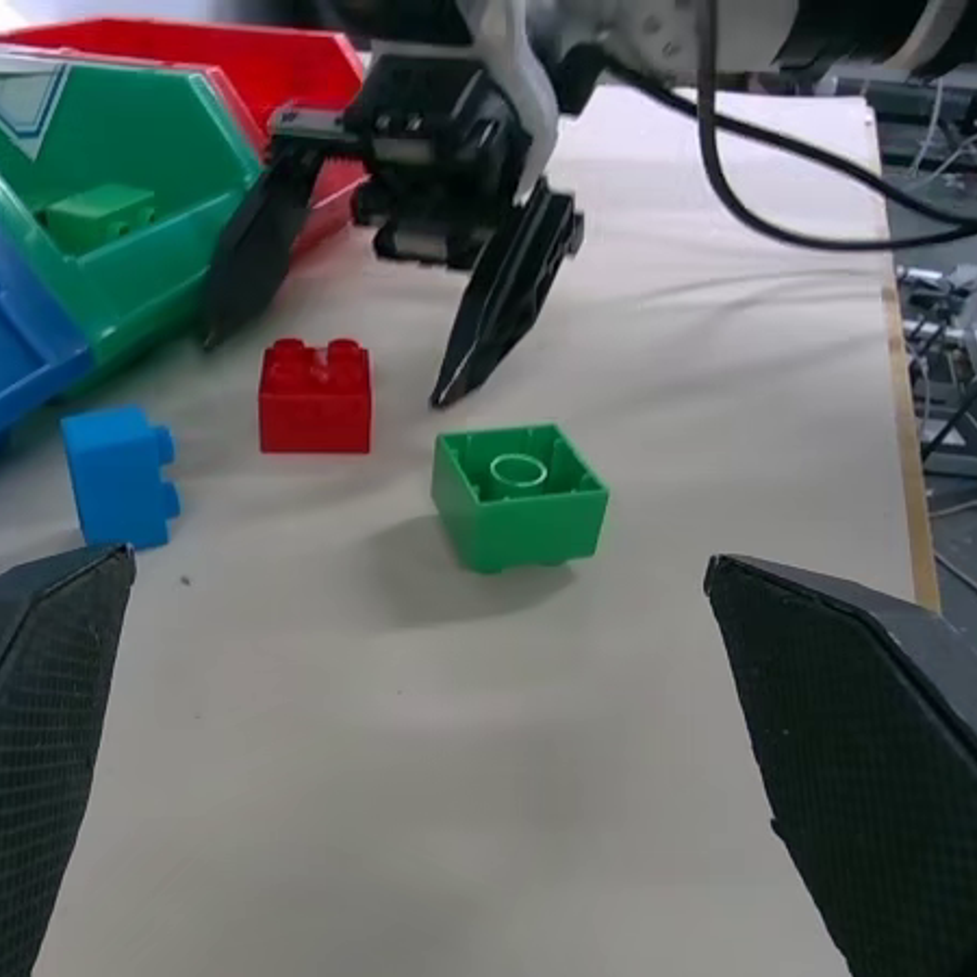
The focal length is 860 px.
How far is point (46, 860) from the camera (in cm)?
7.4
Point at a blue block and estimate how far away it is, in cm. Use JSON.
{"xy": [118, 454], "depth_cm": 19.8}
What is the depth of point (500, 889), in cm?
13.8
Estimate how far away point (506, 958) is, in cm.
12.9
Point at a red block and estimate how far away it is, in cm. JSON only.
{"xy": [315, 389], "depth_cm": 24.3}
